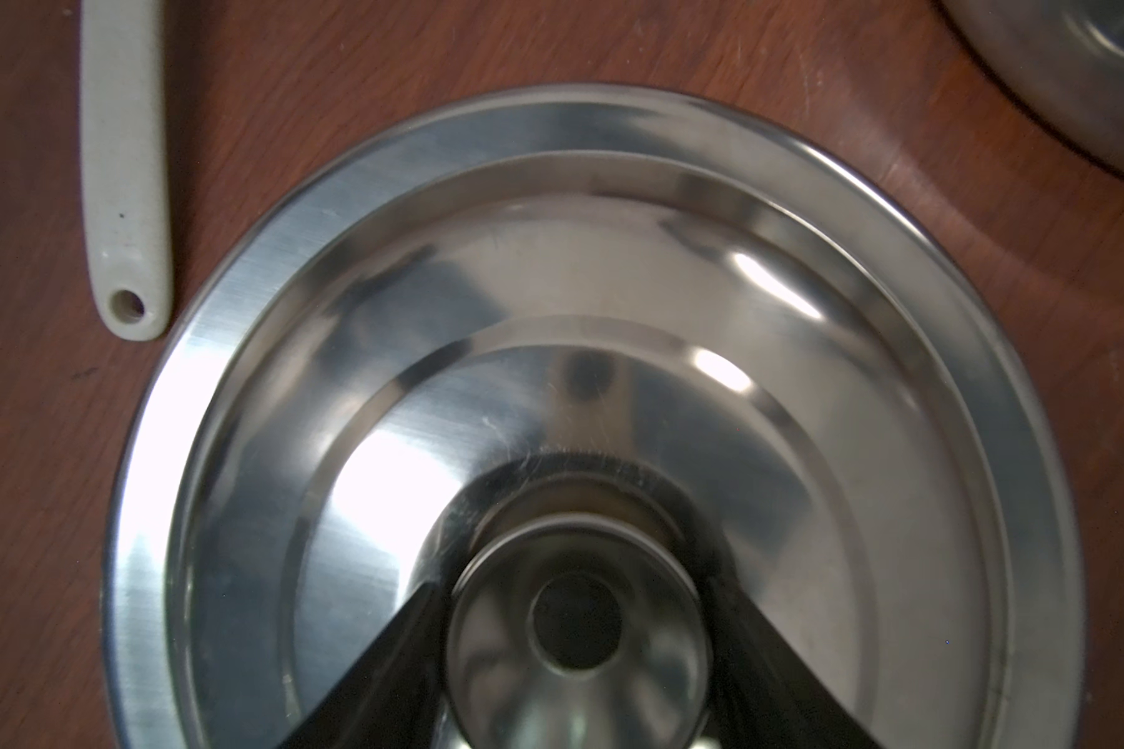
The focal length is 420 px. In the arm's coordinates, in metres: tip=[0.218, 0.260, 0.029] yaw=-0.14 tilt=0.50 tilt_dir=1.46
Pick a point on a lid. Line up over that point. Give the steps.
Lid: pixel (581, 279)
Going straight down, the gripper lands at: (586, 609)
Gap right in the image ≈ -0.002 m
Gap up in the image ≈ 0.071 m
Image right, in the arm's axes = (cos(yaw), sin(yaw)) = (cos(-0.14), sin(-0.14)) = (0.990, -0.140)
Image up, in the arm's axes = (-sin(yaw), cos(yaw)) = (0.140, 0.990)
Move = gap right × image right + gap up × image up = -0.002 × (0.990, -0.140) + 0.071 × (0.140, 0.990) = (0.008, 0.071) m
New position = tip + move = (0.218, 0.260) + (0.008, 0.071) = (0.226, 0.331) m
Length of the move = √(0.008² + 0.071²) = 0.071 m
Lined up before moving (within 0.02 m)? 0.071 ≥ 0.02, so no
